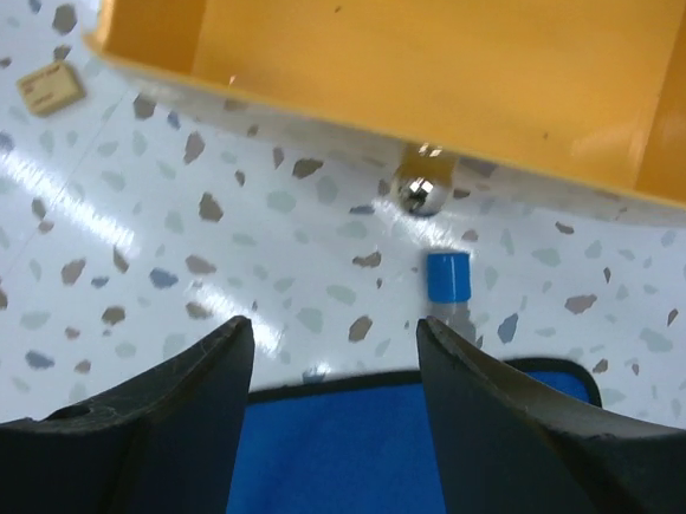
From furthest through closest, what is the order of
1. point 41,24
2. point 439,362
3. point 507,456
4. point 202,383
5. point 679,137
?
point 41,24 → point 679,137 → point 439,362 → point 202,383 → point 507,456

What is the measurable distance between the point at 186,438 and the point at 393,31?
0.189 meters

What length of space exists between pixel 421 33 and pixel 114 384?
11.36 inches

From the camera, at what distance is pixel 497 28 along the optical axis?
21.0 centimetres

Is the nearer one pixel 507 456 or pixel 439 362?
pixel 507 456

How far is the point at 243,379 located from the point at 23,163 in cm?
26.2

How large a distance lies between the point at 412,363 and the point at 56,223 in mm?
256

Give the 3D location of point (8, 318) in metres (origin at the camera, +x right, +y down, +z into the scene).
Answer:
(-0.225, 0.041, 0.307)

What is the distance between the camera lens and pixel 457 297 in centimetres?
29.0

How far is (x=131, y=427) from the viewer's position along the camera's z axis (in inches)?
2.46

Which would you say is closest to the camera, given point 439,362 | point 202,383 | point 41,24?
point 202,383

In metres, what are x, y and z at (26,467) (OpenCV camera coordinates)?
(-0.032, 0.021, 0.046)

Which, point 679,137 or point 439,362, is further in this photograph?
point 679,137

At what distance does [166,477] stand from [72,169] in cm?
28.5

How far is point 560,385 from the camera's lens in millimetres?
324

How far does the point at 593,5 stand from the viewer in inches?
8.34

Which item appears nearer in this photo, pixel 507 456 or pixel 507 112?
pixel 507 456

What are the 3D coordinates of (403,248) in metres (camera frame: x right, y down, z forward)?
(0.041, -0.005, 0.314)

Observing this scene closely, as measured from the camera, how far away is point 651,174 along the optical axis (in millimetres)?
209

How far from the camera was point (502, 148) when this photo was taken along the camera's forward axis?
0.696 ft

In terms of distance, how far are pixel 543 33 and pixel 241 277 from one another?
0.720ft

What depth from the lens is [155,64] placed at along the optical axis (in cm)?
16.4

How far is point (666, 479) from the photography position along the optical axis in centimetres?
4.2
